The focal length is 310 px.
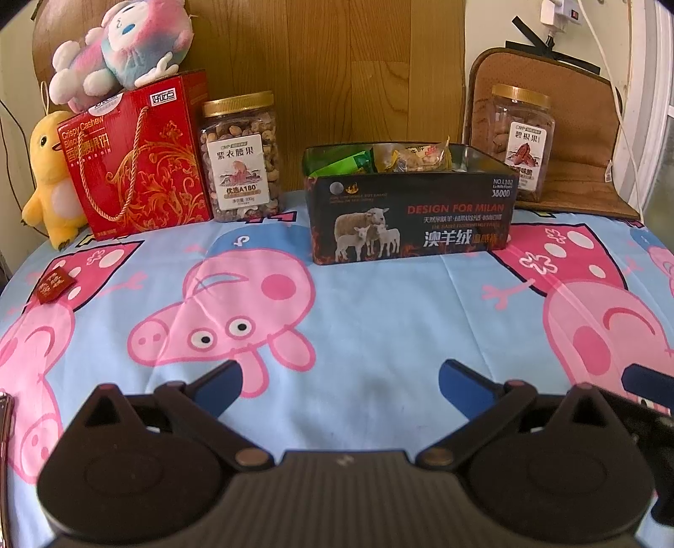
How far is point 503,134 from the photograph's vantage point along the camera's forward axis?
1.159 ft

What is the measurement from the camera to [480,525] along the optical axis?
38mm

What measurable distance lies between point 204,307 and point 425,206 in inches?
8.16

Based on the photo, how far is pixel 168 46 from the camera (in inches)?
9.53

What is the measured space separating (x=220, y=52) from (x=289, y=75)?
114mm

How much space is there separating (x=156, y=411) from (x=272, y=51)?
18.30 inches

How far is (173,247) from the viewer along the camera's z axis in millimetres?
323

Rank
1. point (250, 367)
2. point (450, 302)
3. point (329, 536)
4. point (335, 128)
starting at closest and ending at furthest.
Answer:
1. point (329, 536)
2. point (250, 367)
3. point (450, 302)
4. point (335, 128)

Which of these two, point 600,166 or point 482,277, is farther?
point 600,166

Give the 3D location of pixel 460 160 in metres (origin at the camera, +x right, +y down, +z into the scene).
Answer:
(0.146, -0.162, 0.354)

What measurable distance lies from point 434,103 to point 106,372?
21.02 inches

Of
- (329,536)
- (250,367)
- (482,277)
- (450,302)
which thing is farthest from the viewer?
(482,277)

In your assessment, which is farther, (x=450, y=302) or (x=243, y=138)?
(x=243, y=138)

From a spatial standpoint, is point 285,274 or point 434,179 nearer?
point 434,179

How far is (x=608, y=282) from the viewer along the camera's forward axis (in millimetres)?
251

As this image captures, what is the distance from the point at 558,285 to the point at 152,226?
19.31 inches

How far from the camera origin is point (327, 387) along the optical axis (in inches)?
7.47

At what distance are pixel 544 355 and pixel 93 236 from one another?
0.588m

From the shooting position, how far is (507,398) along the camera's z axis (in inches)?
3.14

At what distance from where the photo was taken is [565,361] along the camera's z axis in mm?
189

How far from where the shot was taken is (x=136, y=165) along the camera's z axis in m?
0.304

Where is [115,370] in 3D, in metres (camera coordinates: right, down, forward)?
(-0.180, 0.063, 0.191)

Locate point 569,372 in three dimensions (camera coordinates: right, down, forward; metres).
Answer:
(0.165, 0.061, 0.182)
